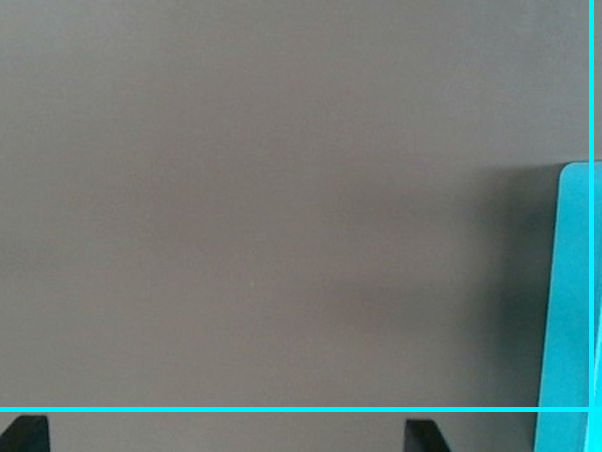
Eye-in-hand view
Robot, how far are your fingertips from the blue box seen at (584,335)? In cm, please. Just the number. 41.3
